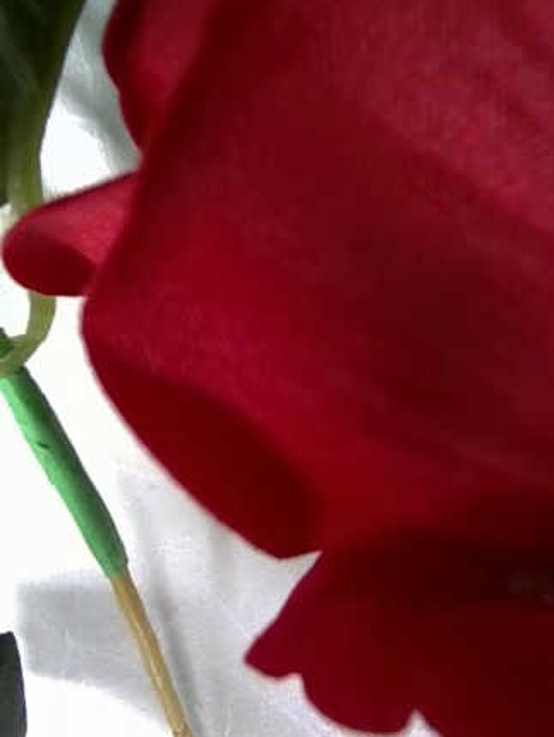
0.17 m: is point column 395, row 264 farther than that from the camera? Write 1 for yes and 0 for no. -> 0
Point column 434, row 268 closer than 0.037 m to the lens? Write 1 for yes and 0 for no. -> 0
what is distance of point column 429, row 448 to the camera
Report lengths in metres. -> 0.086 m
